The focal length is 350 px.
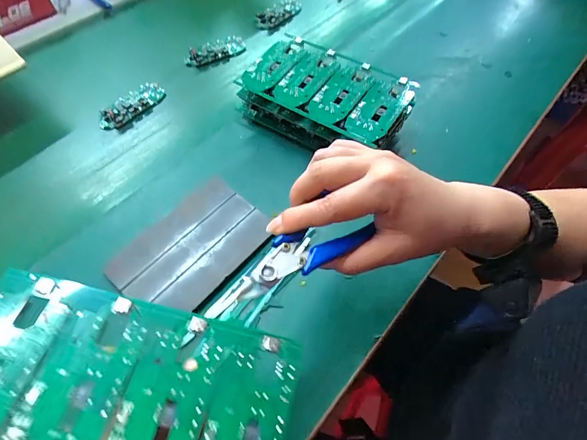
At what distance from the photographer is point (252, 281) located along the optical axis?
21.2 centimetres

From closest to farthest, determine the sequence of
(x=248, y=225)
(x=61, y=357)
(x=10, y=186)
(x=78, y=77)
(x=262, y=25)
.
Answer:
1. (x=61, y=357)
2. (x=248, y=225)
3. (x=10, y=186)
4. (x=262, y=25)
5. (x=78, y=77)

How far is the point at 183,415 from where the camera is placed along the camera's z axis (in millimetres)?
198

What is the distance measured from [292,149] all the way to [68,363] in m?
0.318

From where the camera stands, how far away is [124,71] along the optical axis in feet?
2.201

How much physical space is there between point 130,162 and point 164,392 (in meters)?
0.307

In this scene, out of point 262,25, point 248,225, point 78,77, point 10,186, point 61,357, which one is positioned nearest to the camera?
point 61,357

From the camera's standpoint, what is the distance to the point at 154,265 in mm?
336

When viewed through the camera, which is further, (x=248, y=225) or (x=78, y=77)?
(x=78, y=77)

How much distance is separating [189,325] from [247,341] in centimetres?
3.9

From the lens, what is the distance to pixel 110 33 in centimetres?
62.9

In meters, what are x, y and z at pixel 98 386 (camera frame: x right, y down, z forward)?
(-0.109, 0.094, 0.195)

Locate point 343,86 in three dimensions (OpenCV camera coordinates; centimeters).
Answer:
(5.8, -15.5, 40.6)

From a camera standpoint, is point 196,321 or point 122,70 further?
point 122,70

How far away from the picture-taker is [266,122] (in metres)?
0.441

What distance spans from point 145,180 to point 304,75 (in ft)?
0.743

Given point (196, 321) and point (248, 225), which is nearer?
point (196, 321)

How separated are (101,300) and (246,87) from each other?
0.286m

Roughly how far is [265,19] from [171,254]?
439 mm

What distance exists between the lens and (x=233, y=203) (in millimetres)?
372

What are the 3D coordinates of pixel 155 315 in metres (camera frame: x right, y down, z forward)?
(-0.088, 0.061, 0.222)

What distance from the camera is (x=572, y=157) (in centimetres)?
100.0

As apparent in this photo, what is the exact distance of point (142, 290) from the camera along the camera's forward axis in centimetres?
32.2
